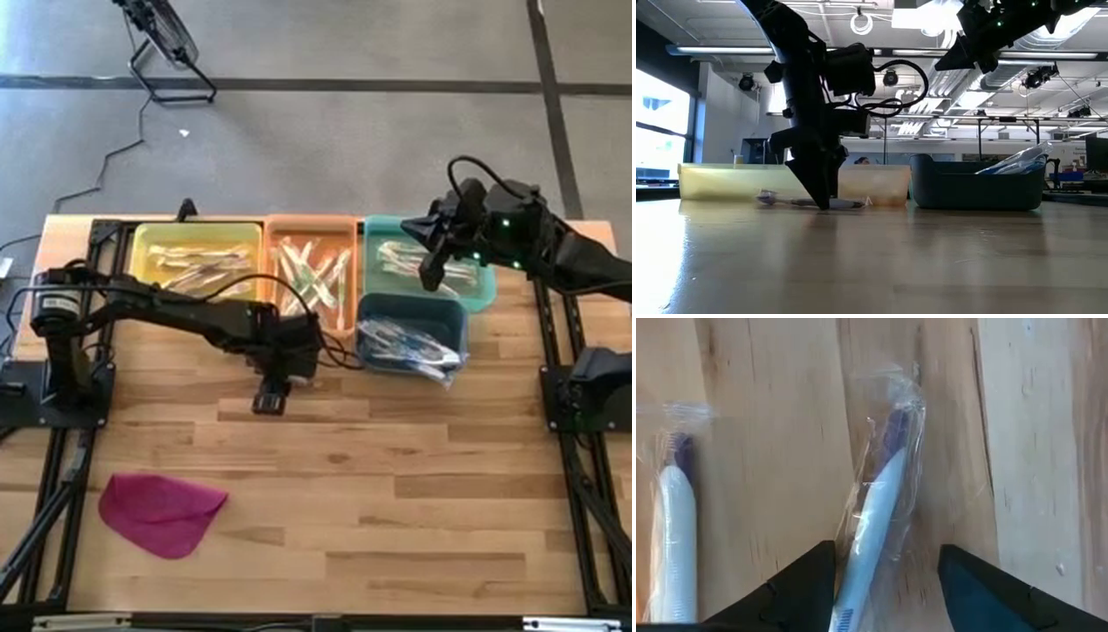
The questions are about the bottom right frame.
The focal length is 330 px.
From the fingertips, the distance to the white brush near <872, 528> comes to 0.020 metres.
